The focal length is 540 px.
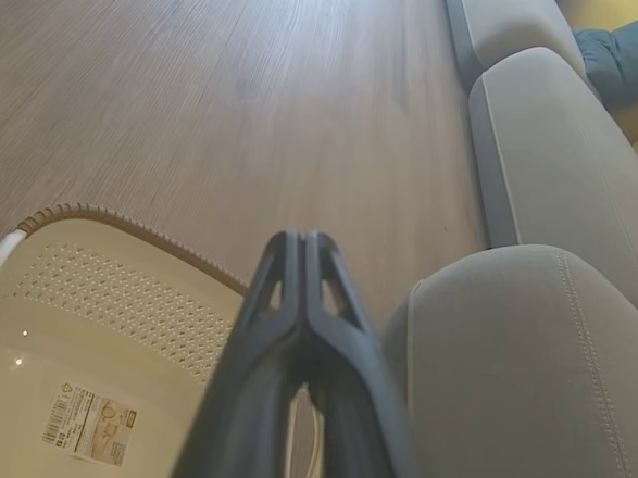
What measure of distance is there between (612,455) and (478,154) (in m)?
1.12

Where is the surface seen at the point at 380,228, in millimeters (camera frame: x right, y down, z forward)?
(119, -21, 1039)

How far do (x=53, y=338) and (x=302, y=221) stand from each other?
1.464 feet

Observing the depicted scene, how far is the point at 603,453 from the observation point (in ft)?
1.67

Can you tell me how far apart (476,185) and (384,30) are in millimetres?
529

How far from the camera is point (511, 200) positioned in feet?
4.31

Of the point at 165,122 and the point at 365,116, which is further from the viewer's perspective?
the point at 365,116

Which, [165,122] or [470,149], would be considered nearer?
[165,122]

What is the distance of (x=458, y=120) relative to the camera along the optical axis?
5.357 feet

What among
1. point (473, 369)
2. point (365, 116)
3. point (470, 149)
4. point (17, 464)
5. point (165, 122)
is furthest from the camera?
point (470, 149)

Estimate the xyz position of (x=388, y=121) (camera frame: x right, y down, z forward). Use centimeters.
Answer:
(16.8, -28.8, 127.7)

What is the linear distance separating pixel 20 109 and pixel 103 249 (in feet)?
0.82

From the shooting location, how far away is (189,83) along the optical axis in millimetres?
807

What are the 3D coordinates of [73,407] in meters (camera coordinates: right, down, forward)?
(-0.222, 0.152, 0.493)

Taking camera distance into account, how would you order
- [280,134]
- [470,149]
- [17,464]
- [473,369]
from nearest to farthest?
[17,464], [473,369], [280,134], [470,149]

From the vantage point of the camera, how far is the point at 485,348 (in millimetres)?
643

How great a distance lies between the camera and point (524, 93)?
4.854 ft

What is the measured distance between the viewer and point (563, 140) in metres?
1.29

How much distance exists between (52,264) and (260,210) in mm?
383

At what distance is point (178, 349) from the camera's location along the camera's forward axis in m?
0.56

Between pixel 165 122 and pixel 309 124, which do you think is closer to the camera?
pixel 165 122

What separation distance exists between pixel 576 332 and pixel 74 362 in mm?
519

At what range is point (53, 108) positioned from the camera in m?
0.61
